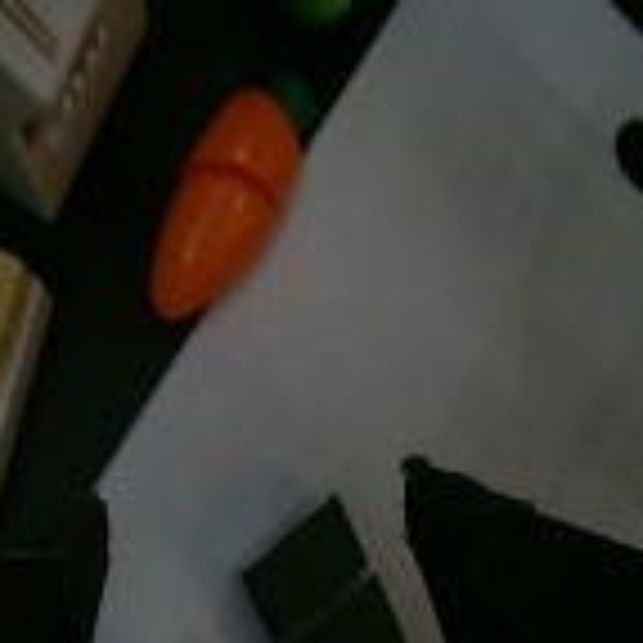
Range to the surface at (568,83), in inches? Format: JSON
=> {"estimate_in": 14.5}
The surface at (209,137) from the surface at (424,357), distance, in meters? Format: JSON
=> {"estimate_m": 0.123}
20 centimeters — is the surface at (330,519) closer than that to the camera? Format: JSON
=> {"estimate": false}
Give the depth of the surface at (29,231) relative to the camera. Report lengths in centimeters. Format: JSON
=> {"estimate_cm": 31.9}
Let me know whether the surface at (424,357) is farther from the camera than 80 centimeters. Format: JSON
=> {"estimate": false}
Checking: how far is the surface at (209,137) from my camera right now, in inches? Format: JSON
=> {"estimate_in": 12.1}
